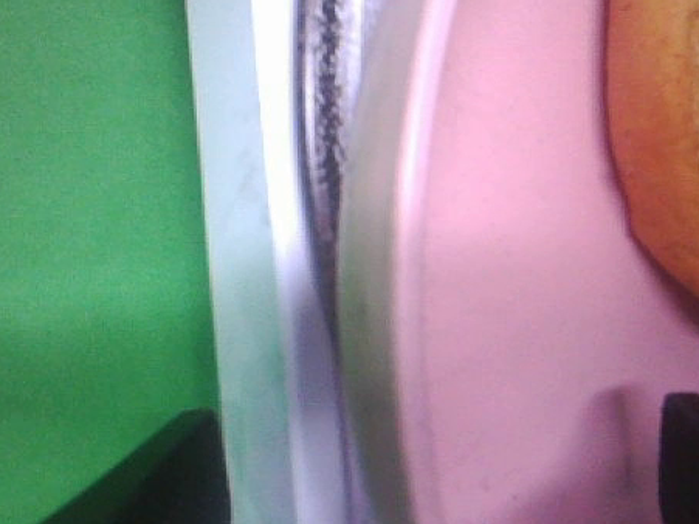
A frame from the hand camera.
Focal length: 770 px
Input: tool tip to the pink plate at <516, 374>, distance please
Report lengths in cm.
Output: 1.9 cm
